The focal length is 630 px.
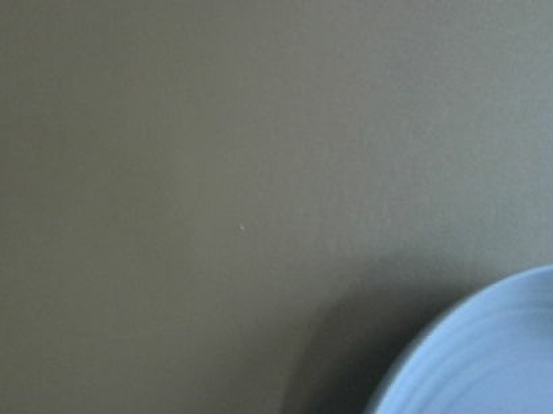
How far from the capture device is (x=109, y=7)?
8.90 inches

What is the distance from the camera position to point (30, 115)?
21.5 centimetres

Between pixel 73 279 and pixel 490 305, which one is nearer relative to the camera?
pixel 73 279

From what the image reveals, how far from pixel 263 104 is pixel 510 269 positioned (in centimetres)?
13.6

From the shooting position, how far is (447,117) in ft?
0.915

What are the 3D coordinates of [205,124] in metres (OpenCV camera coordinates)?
(-0.027, -0.032, 0.239)

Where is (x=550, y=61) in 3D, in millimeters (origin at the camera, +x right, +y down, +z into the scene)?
(129, -69, 300)

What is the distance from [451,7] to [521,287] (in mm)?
125

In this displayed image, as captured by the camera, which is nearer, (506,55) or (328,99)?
(328,99)

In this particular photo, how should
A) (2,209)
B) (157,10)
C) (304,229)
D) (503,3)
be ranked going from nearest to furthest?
(2,209) < (157,10) < (304,229) < (503,3)

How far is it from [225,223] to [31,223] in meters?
0.071

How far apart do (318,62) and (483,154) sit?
0.287 feet

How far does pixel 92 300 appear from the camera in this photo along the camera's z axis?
0.222 m

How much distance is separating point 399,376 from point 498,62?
15.0cm

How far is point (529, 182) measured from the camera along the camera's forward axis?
294 mm

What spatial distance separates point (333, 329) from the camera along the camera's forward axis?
257 millimetres

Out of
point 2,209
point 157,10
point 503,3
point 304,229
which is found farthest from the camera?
point 503,3

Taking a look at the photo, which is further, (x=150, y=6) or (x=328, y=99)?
(x=328, y=99)

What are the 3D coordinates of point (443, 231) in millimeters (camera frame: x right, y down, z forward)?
(72, 10, 277)

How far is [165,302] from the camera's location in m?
0.232

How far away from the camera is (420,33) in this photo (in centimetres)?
27.5

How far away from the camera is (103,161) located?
0.224 metres
